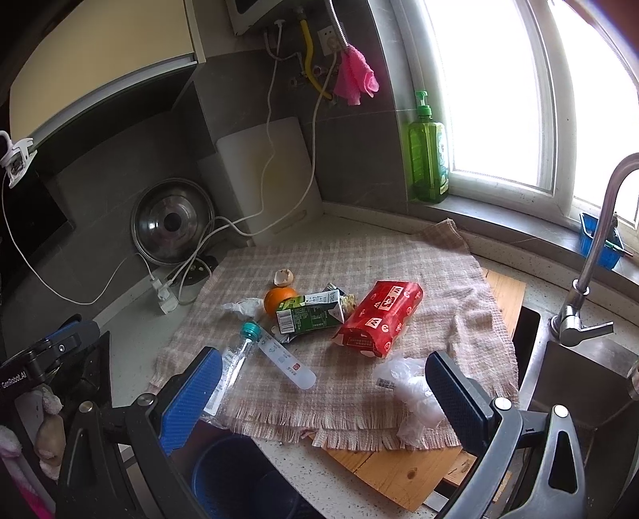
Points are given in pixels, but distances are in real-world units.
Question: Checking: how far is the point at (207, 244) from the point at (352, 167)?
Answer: 55.0 centimetres

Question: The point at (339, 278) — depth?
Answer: 52.8 centimetres

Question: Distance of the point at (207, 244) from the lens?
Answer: 80.0 centimetres

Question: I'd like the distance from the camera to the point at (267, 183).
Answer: 66.4 centimetres

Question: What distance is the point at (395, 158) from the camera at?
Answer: 53.4 centimetres

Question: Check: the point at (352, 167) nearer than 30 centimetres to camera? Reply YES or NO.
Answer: NO

